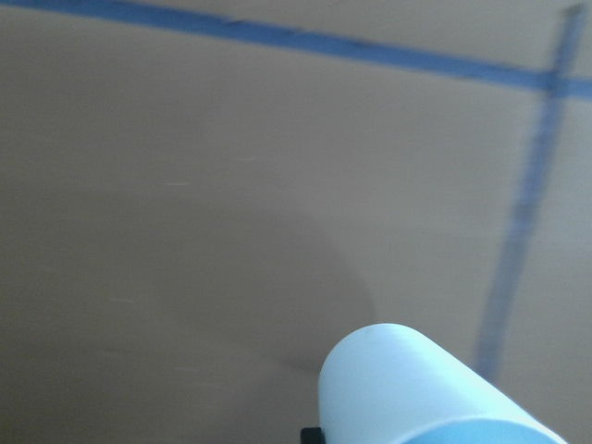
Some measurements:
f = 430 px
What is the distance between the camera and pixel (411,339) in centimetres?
17.7 cm
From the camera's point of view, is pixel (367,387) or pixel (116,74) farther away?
pixel (116,74)
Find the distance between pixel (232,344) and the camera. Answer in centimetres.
21.1 cm
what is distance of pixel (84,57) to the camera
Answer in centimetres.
19.0 cm
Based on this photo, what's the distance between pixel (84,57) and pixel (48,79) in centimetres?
1.9 cm
